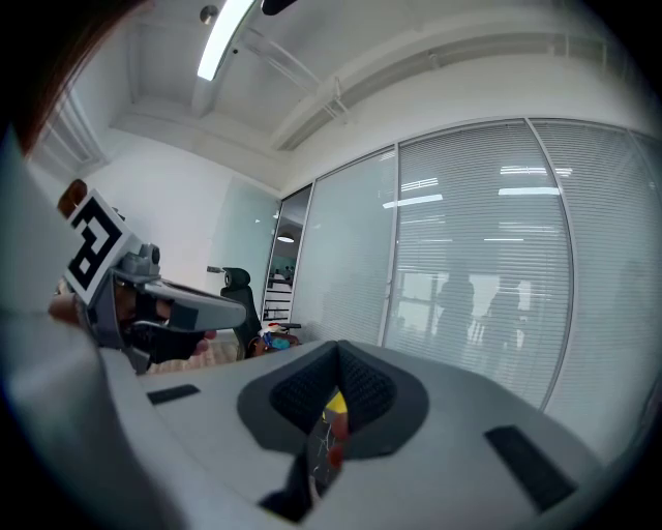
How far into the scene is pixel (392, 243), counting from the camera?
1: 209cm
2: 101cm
2
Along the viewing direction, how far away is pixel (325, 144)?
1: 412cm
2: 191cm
2
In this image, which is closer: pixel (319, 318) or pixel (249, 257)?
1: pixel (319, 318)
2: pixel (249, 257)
1
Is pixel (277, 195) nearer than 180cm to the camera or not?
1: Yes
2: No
2
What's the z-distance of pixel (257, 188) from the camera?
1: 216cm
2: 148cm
1
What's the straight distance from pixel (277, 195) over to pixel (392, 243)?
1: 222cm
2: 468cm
1
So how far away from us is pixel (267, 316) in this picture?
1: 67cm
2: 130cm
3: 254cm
3
